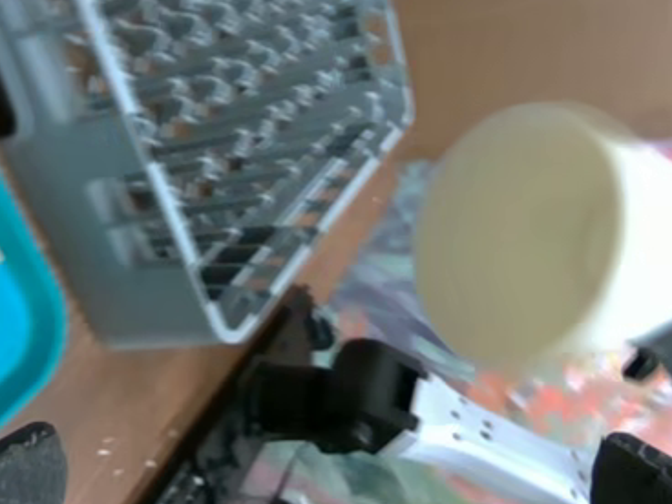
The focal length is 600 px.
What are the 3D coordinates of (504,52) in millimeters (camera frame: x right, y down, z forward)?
(236, -281, 828)

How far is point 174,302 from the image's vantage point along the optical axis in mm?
376

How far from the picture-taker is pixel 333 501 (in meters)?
1.407

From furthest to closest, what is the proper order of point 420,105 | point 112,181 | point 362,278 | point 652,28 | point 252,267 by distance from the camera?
point 362,278, point 420,105, point 652,28, point 252,267, point 112,181

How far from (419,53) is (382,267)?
39.4 centimetres

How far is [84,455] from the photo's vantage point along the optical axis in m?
0.399

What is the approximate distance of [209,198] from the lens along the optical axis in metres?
0.492

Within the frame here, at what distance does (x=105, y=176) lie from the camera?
343 millimetres

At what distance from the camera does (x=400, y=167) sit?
97.6 centimetres

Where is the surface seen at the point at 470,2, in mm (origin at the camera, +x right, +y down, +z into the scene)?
(185, -344, 813)

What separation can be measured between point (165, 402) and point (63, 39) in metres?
0.281

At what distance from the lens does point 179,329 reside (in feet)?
1.271

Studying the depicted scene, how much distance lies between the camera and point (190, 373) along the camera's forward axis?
49.7 centimetres

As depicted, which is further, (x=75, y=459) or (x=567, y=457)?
(x=567, y=457)

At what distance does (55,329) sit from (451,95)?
2.249 ft

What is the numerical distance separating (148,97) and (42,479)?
0.414 m

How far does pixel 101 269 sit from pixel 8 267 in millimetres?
54

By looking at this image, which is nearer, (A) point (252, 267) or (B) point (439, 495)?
(A) point (252, 267)

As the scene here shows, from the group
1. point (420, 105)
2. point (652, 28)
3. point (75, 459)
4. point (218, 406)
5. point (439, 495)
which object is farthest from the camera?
point (439, 495)

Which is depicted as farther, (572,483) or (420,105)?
(420,105)

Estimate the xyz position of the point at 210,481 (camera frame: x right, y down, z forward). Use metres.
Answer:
(-0.100, 0.183, 0.473)

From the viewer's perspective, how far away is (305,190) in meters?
0.571

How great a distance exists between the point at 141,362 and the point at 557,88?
0.674 meters
